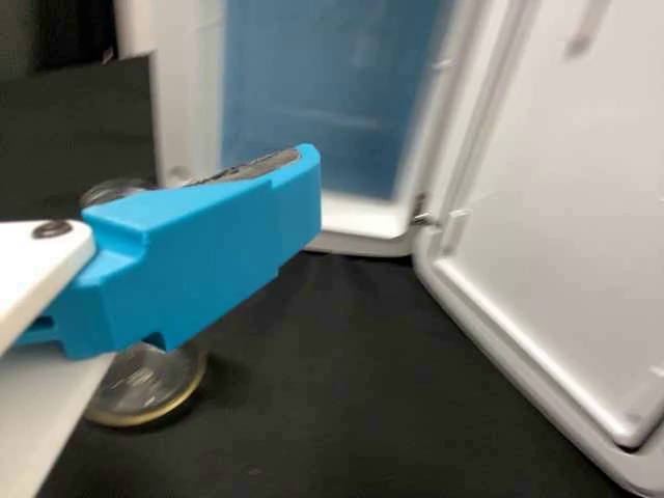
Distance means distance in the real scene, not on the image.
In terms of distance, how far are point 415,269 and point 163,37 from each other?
303 millimetres

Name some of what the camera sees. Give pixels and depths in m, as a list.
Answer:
- flask (140, 389): 0.291 m

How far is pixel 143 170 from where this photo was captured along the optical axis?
55.7 centimetres

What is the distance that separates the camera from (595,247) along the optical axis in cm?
27.5

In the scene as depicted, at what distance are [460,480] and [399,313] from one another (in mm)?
149

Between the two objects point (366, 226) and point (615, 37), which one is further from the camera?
point (366, 226)

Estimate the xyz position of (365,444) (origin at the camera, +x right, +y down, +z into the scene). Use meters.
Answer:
(0.024, 0.122, 0.286)

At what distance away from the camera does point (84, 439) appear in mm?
266

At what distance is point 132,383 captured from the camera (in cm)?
29.5

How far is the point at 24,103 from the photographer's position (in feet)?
2.277

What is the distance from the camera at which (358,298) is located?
408mm

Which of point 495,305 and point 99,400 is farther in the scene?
point 495,305

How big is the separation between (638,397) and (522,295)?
0.095m

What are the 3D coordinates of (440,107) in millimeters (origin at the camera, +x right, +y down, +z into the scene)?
(95, -120, 381)

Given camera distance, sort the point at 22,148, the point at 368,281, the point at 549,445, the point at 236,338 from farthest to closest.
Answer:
the point at 22,148 > the point at 368,281 > the point at 236,338 > the point at 549,445

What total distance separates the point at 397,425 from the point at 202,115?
318 mm

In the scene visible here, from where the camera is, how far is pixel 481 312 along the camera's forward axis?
361 mm

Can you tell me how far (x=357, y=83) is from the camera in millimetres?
555
